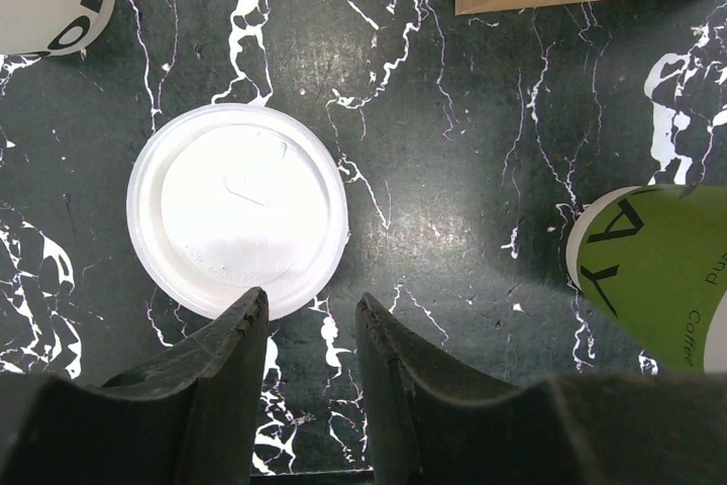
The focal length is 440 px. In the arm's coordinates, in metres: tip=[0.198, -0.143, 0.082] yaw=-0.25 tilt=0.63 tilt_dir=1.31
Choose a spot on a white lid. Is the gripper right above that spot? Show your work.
White lid: pixel (239, 207)
Spot straight below the gripper: (309, 263)
Gap right in the picture: about -0.031 m
Gap up in the picture: about 0.023 m
Picture right, in the arm's axes = (cos(yaw), sin(yaw)) = (cos(-0.25), sin(-0.25)) = (0.969, -0.247)
Picture up, in the arm's axes = (-sin(yaw), cos(yaw)) = (0.247, 0.969)
Move = gap right * picture right + gap up * picture up = -0.031 * (0.969, -0.247) + 0.023 * (0.247, 0.969) = (-0.024, 0.030) m
Goal = tip + move = (0.198, -0.143) + (-0.024, 0.030) = (0.174, -0.113) m
Length of the move = sqrt((-0.024)^2 + 0.030^2) = 0.038 m
Lined up (within 0.02 m)? 0.038 >= 0.02, so no
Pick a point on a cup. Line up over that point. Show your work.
Cup: pixel (658, 253)
Spot straight below the gripper: (309, 263)
Gap right in the picture: about 0.121 m
Gap up in the picture: about 0.015 m
Picture right, in the arm's axes = (cos(yaw), sin(yaw)) = (cos(-0.25), sin(-0.25)) = (0.969, -0.247)
Picture up, in the arm's axes = (-sin(yaw), cos(yaw)) = (0.247, 0.969)
Move = gap right * picture right + gap up * picture up = 0.121 * (0.969, -0.247) + 0.015 * (0.247, 0.969) = (0.121, -0.015) m
Goal = tip + move = (0.198, -0.143) + (0.121, -0.015) = (0.319, -0.158) m
Length of the move = sqrt(0.121^2 + (-0.015)^2) = 0.122 m
Already lined up (within 0.02 m)? 0.122 >= 0.02, so no
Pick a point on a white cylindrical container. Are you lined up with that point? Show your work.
White cylindrical container: pixel (45, 27)
Spot straight below the gripper: (309, 263)
Gap right in the picture: about -0.092 m
Gap up in the picture: about 0.090 m
Picture right, in the arm's axes = (cos(yaw), sin(yaw)) = (cos(-0.25), sin(-0.25)) = (0.969, -0.247)
Picture up, in the arm's axes = (-sin(yaw), cos(yaw)) = (0.247, 0.969)
Move = gap right * picture right + gap up * picture up = -0.092 * (0.969, -0.247) + 0.090 * (0.247, 0.969) = (-0.067, 0.110) m
Goal = tip + move = (0.198, -0.143) + (-0.067, 0.110) = (0.131, -0.033) m
Length of the move = sqrt((-0.067)^2 + 0.110^2) = 0.129 m
Lined up (within 0.02 m)? 0.129 >= 0.02, so no
